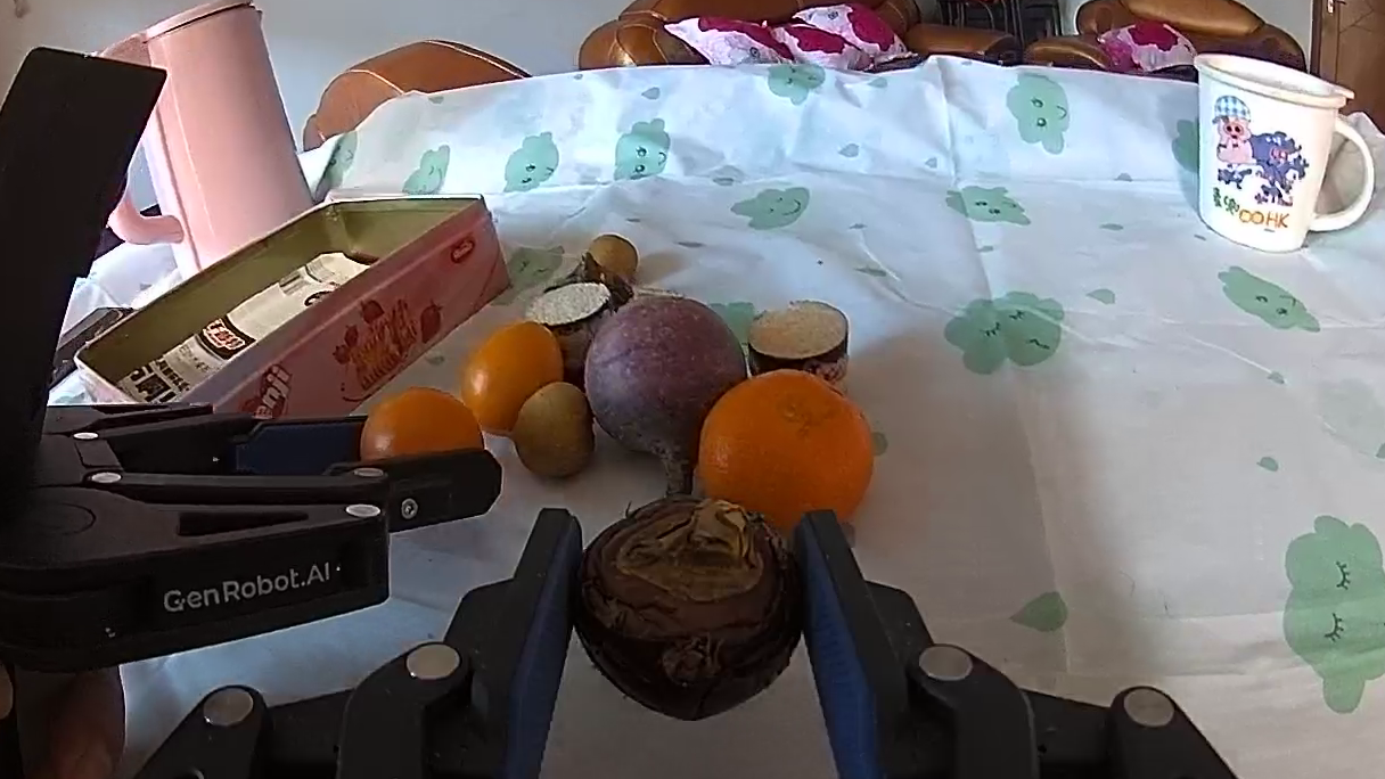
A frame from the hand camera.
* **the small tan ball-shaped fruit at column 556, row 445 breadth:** 2.6 cm
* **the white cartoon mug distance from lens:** 26.9 cm
